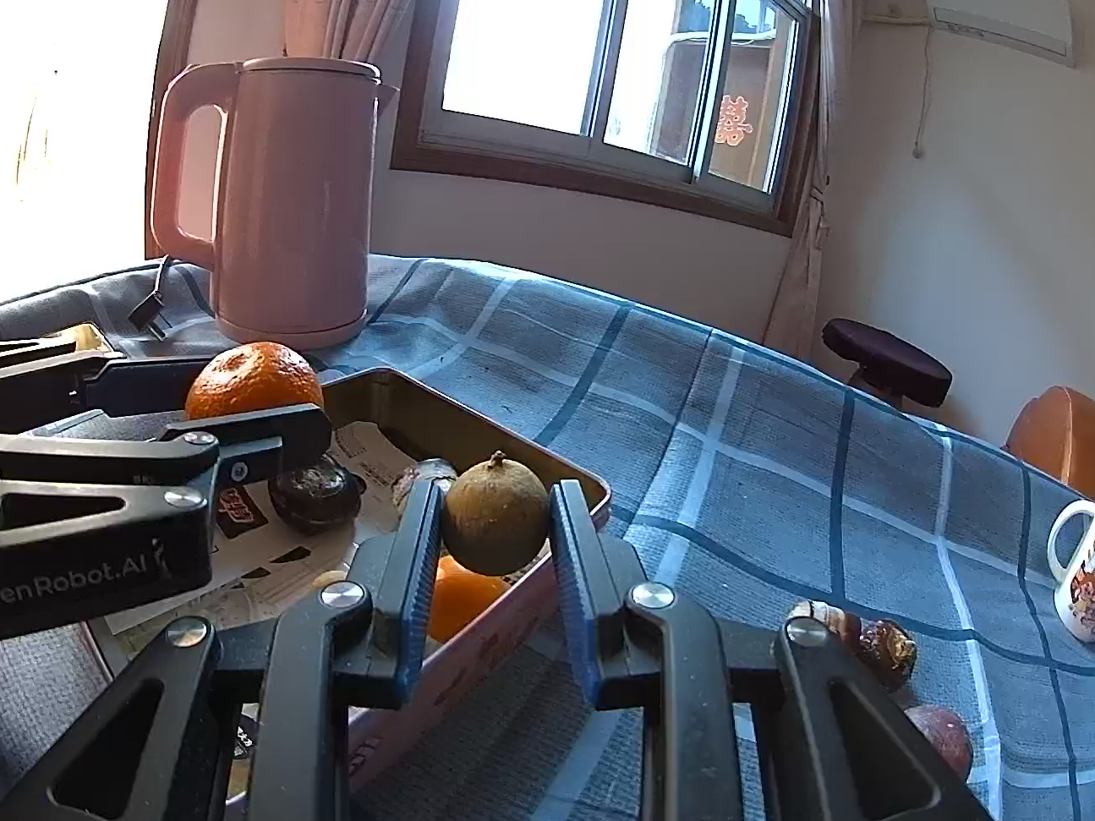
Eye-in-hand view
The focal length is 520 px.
Input: From the viewpoint of someone facing the lens, which side is the pink kettle on when compared to the brownish round fruit at <495, 517>, right or left?
a. left
b. right
Output: b. right
Input: In a frame centered on the brownish round fruit at <495, 517> with image x pointing right, is the x coordinate of the pink kettle negative or positive?
a. positive
b. negative
Output: b. negative
Input: With image rows numbered from the top starting at zero, is the row number of the brownish round fruit at <495, 517> smaller than that of the pink kettle?
a. no
b. yes
Output: a. no
Input: If the lens is focused on the pink kettle, should I tell the photographer to turn the focus nearer or farther to sharpen the brownish round fruit at <495, 517>?
a. farther
b. nearer
Output: b. nearer
Input: If this photo were converted to a disparity image with closer points shown lighter, which would be darker, the pink kettle or the brownish round fruit at <495, 517>?
a. the brownish round fruit
b. the pink kettle
Output: b. the pink kettle
Input: Left or right: which direction should I push the blue checked cloth at <763, 486> to widen its gap from the photo's centre line?
a. left
b. right
Output: b. right
